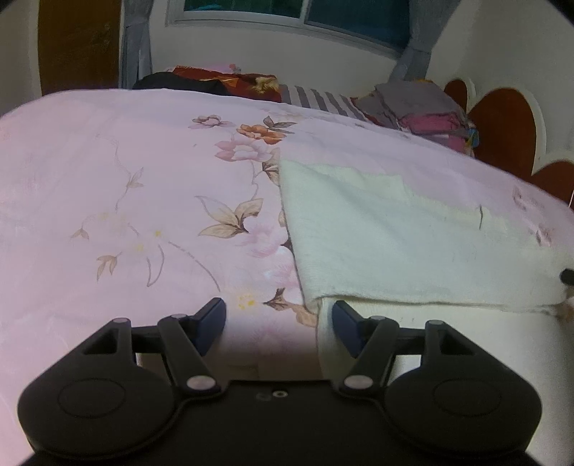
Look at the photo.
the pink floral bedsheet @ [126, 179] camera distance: 20.0 centimetres
